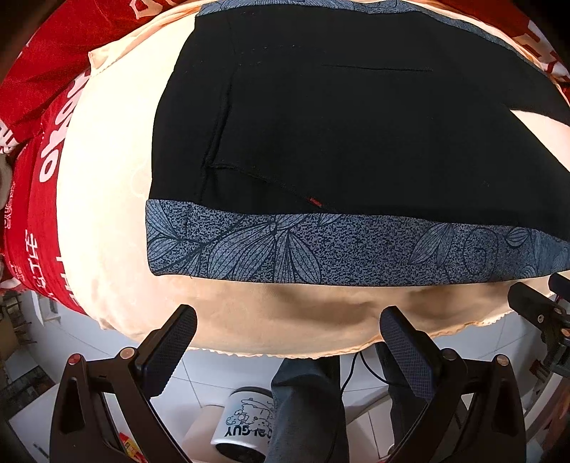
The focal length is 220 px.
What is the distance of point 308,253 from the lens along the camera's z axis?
148 millimetres

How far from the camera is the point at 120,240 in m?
0.181

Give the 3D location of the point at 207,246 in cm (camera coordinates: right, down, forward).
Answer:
(-5.5, 0.3, 14.8)

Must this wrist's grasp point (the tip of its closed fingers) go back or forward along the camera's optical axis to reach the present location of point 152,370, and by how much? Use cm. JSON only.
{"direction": "back", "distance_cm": 7.2}

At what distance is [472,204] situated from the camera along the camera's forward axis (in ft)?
0.433

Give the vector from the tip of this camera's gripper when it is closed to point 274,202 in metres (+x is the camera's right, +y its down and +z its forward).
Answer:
(-0.008, -0.062, 0.020)

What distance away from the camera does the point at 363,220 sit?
14.3cm

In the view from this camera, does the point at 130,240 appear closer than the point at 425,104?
No

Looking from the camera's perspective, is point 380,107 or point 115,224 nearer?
point 380,107

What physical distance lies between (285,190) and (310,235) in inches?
1.40

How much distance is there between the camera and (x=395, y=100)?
0.125m

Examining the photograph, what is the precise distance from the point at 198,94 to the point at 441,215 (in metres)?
0.219

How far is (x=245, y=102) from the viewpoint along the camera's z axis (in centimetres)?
14.5

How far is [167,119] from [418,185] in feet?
0.687

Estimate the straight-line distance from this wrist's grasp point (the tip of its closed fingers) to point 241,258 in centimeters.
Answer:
4.3

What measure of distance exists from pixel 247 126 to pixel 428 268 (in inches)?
6.83

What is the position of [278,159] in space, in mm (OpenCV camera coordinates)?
(-6, -58, 147)

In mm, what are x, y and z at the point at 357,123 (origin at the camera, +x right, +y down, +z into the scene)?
(50, -84, 135)

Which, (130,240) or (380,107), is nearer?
(380,107)

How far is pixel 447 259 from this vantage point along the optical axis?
0.141 meters

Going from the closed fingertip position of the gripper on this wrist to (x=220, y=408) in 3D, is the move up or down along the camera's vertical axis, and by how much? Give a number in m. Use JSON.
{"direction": "down", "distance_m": 0.708}

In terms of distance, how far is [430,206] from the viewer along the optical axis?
133mm

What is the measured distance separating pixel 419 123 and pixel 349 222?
96 mm

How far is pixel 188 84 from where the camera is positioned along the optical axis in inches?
5.73
